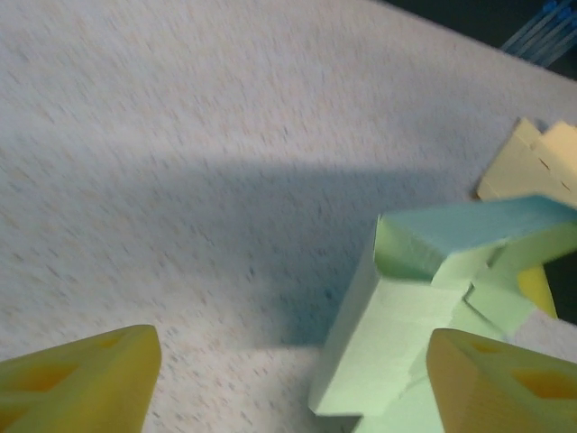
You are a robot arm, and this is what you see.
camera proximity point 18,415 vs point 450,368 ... Point 18,415.
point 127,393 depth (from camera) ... 0.079 m.
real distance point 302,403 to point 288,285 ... 0.081 m.
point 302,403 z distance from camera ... 0.236 m.
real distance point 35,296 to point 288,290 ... 0.160 m.
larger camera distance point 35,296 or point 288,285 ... Point 288,285.
